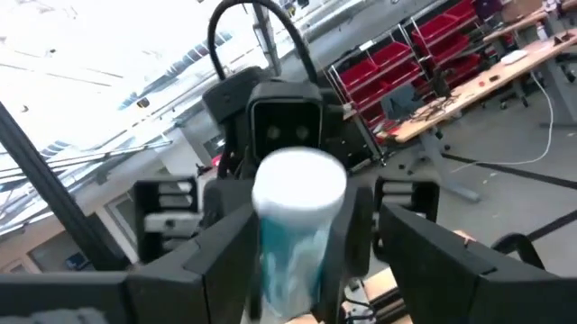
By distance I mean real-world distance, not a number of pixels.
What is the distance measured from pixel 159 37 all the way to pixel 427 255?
4.019 m

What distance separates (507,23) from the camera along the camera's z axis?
10.944ft

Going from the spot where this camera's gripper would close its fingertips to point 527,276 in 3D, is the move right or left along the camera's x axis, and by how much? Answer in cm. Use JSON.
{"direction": "right", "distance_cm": 3.5}

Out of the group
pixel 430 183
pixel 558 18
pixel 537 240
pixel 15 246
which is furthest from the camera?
pixel 15 246

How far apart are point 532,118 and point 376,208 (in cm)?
388.6

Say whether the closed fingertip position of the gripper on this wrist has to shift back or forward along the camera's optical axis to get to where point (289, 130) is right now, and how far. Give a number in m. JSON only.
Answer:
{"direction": "forward", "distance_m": 0.079}

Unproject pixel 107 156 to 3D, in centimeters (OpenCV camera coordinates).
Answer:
(-272.4, -11.2, 432.9)

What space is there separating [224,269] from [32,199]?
18.186 feet

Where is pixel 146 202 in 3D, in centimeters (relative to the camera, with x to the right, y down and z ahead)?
(-8.7, 2.4, 17.7)

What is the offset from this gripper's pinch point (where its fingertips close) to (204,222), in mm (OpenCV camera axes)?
(-59, 15, 56)

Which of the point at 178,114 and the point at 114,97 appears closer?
the point at 114,97

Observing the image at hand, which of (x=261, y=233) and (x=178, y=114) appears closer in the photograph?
(x=261, y=233)

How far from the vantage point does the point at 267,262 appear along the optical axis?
10.0 centimetres

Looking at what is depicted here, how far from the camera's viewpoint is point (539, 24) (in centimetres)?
260.4

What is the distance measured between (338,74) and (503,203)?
2976mm

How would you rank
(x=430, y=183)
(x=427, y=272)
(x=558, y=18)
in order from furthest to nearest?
(x=558, y=18)
(x=430, y=183)
(x=427, y=272)

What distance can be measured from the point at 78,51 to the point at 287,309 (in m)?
3.725

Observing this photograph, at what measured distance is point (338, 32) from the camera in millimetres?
4653

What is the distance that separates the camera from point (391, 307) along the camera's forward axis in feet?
2.159

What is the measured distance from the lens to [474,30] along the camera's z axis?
3.973 m

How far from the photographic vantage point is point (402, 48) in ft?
13.946

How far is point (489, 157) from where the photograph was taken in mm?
2821

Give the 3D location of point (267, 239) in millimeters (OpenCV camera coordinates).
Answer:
(-7, 25, 94)

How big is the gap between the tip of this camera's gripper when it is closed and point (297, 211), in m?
0.029

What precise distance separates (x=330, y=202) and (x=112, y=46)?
383.6 cm

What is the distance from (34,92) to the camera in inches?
119.26

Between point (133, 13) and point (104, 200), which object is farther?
point (104, 200)
